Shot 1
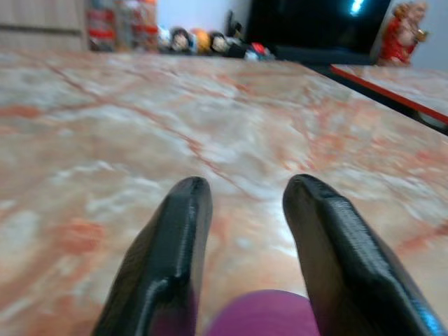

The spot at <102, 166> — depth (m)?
From the viewpoint of this photo, the spot at <102, 166> is 0.329 m away.
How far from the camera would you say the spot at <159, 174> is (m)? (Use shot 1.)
The range from the camera to the spot at <159, 174> is 0.333 m.
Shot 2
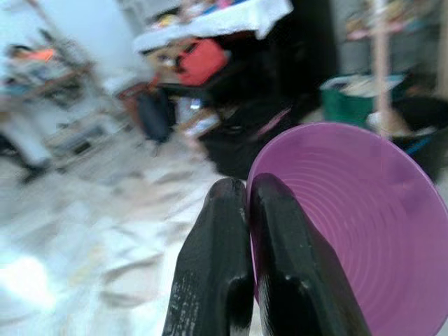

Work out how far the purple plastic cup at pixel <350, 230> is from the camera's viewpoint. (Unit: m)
The camera's distance to the purple plastic cup at pixel <350, 230> comes out to 0.130 m.
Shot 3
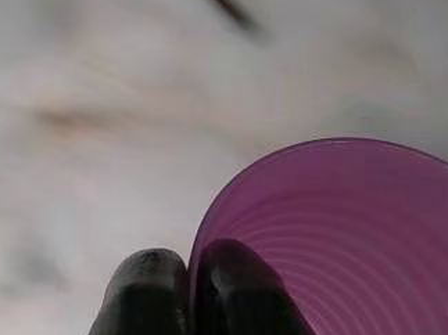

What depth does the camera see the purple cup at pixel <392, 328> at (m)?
The camera's distance to the purple cup at pixel <392, 328> comes out to 0.140 m.
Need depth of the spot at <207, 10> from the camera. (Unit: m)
The distance from the camera to the spot at <207, 10> is 0.892 m.
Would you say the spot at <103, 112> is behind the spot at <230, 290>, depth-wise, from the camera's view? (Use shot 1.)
Yes
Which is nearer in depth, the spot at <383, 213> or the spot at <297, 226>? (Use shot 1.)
Looking at the spot at <383, 213> and the spot at <297, 226>, what sits nearer the lens is the spot at <297, 226>.
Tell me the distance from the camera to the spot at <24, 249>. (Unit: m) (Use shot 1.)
Relative to the camera, the spot at <24, 249> sits at a depth of 0.223 m.
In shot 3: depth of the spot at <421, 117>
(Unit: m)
The spot at <421, 117> appears at a camera distance of 0.826 m.
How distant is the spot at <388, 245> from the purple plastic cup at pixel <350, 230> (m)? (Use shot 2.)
A string stretched from the purple plastic cup at pixel <350, 230> to the spot at <388, 245> would measure 0.018 m.
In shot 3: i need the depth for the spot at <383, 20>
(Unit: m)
Relative to the camera, the spot at <383, 20> sits at a depth of 0.858 m.
